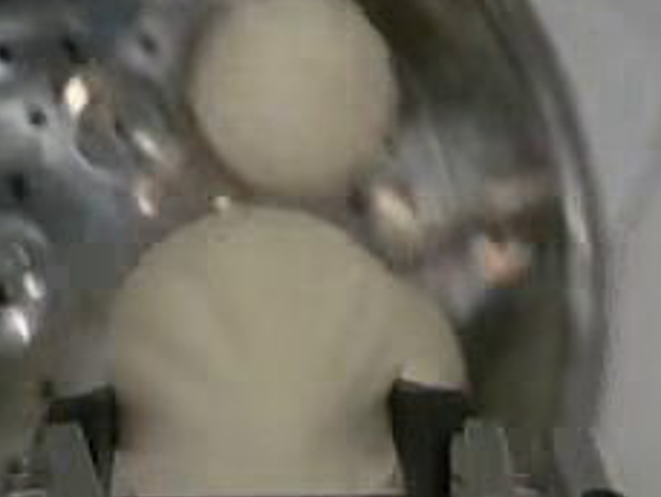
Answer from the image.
Which has the larger distance to the camera, the point at (650, 368) or the point at (18, 377)? The point at (650, 368).
what is distance of the point at (515, 238) to the camera
In centimetres, please. Roughly is fine. Write numbers in words. Thirty-six centimetres.
Would you say the point at (659, 429) lies more than 80 centimetres from where the camera is? (yes/no) No.
The point at (419, 192) is how far from the camera? In centimetres, please. Roughly is fine. Write numbers in words. Thirty-nine centimetres.
Estimate the distance from the camera to the point at (33, 200). In centimetres, please. Roughly is fine. Write numbers in words. Thirty-two centimetres.
how far away is the point at (650, 368) from the point at (18, 377)
In centimetres, please. Roughly is fine. Write numbers in words. Forty centimetres.
How far is the point at (419, 192) from the point at (38, 47)? In centimetres, please. Roughly is fine. Write numbers in words. Sixteen centimetres.
